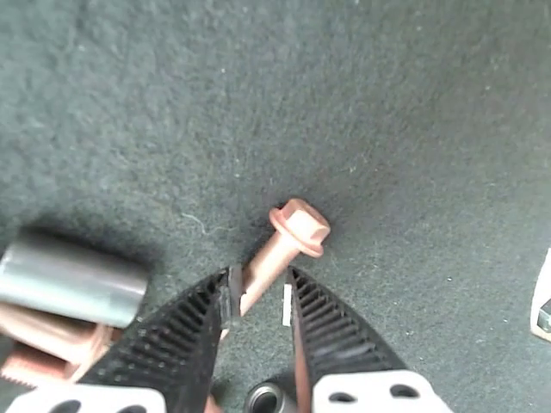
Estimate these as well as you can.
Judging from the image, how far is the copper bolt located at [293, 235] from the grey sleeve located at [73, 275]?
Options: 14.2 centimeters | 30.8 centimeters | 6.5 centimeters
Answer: 6.5 centimeters
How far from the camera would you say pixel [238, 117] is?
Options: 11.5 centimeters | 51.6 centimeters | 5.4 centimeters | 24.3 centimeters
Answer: 11.5 centimeters
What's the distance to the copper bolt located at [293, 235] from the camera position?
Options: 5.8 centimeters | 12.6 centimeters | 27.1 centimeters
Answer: 12.6 centimeters
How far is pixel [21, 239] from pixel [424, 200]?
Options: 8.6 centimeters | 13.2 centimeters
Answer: 13.2 centimeters
